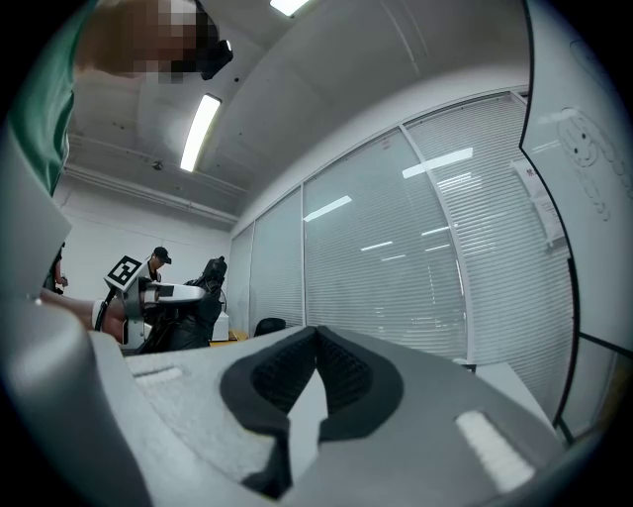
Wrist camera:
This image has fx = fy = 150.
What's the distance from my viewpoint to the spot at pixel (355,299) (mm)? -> about 935mm
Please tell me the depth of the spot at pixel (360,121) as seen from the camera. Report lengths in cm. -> about 119.1cm
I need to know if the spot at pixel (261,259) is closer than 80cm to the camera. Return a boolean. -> false
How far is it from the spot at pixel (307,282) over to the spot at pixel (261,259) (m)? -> about 0.888m
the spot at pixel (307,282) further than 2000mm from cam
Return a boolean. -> false
